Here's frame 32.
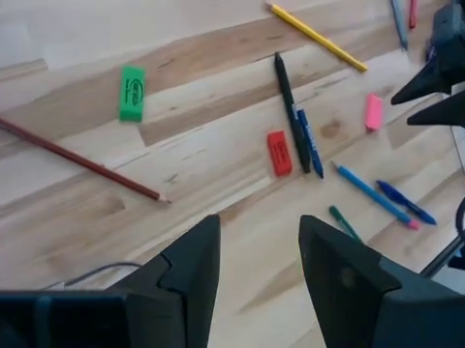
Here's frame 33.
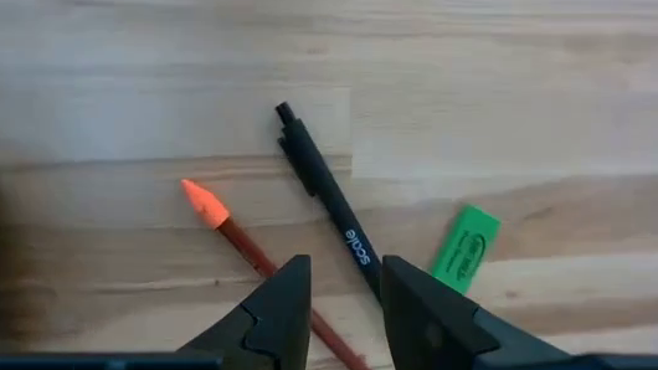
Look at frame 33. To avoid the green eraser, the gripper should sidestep left.
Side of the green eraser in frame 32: left.
